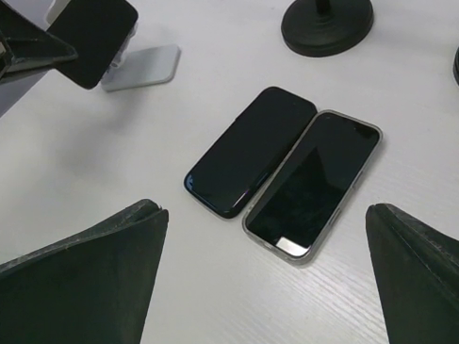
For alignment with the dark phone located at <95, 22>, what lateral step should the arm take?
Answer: Left 7.9 in
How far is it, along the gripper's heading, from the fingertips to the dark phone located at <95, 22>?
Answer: 13.3 in
